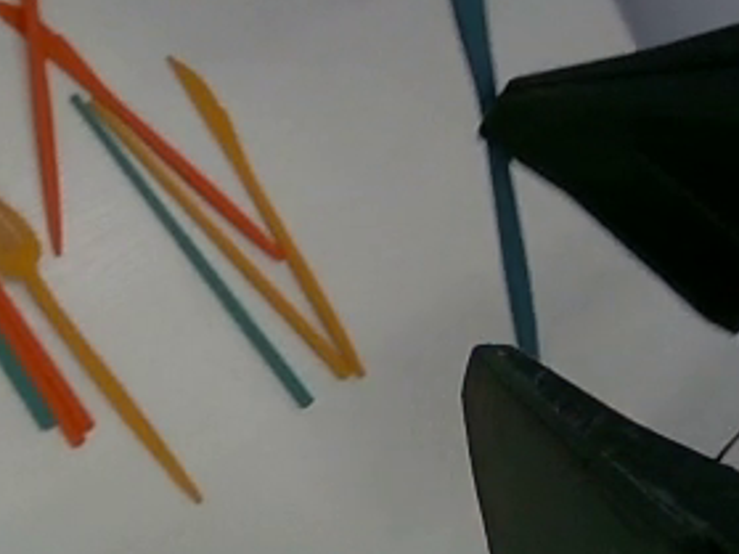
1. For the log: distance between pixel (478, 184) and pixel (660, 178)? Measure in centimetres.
36.4 cm
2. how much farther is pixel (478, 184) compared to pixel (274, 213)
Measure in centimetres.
9.4 cm
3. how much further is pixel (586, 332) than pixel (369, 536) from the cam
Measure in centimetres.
12.4 cm
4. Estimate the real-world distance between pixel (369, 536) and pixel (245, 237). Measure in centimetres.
16.1 cm
